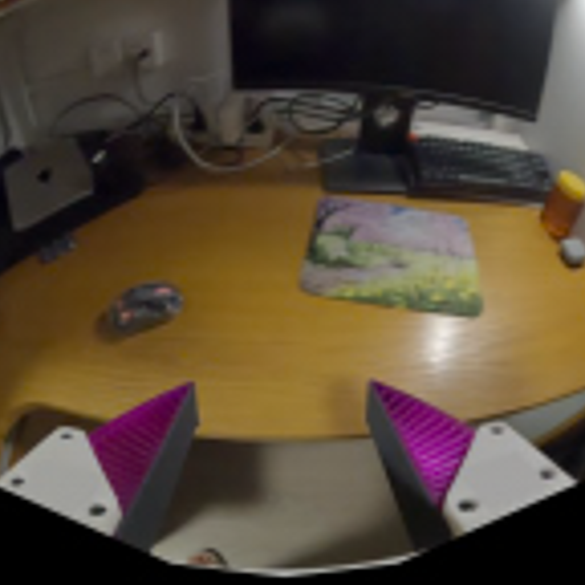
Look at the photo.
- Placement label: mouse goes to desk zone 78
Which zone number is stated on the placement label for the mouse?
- Desk zone 78
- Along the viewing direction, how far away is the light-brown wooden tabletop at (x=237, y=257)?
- ~50.9 cm.
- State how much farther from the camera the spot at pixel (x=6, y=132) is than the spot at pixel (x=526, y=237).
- ~9.4 cm.
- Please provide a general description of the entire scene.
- The photo shows a desk with a dark monitor and a black keyboard at the back, a mouse on the left and a mouse pad with a colourful landscape design near the centre. Tangled cables run along the wall, and an orange container stands at the right. Two gripper fingers with magenta inner surfaces are visible in the foreground.
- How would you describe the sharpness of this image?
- The image is somewhat blurry, with fine details appearing soft.
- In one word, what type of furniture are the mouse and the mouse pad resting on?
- Desk
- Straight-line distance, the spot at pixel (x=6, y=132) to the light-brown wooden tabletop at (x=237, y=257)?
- ~81.0 cm.
